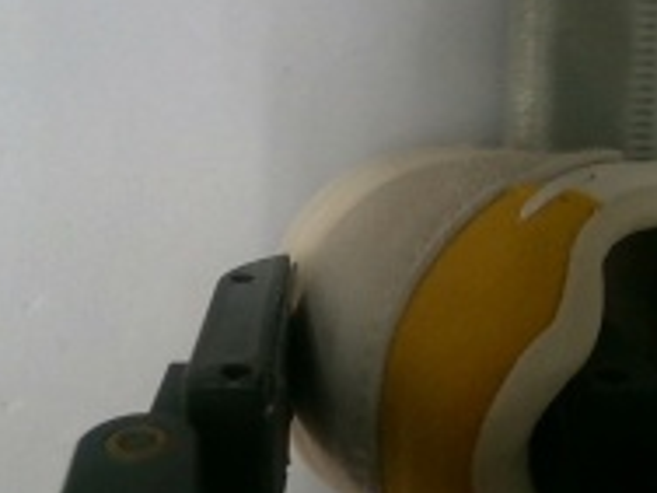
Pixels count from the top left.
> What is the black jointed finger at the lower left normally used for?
Gripping objects
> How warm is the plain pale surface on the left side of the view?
I can't tell its temperature from a photo.
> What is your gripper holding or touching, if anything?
My black finger appears to be touching a rounded object with grey, yellow, white and black areas.
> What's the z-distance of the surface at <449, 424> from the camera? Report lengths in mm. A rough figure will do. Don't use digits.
Eighty millimetres
